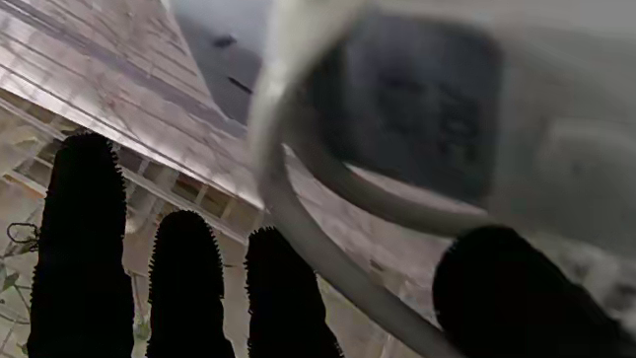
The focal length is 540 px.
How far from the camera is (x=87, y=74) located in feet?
0.992

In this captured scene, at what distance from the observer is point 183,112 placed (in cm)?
30.3

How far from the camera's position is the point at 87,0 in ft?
0.719

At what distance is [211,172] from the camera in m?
0.376

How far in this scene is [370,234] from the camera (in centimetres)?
37.0

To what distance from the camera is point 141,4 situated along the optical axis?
8.15 inches

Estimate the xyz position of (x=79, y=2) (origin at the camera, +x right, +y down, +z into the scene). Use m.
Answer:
(-0.107, -0.080, 0.223)

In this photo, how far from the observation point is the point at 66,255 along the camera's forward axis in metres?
0.092

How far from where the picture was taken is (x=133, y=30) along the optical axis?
22.9cm

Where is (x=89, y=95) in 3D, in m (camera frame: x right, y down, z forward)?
(-0.151, -0.055, 0.334)

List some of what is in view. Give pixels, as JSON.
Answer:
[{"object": "coiled white cord", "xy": [312, 7]}]
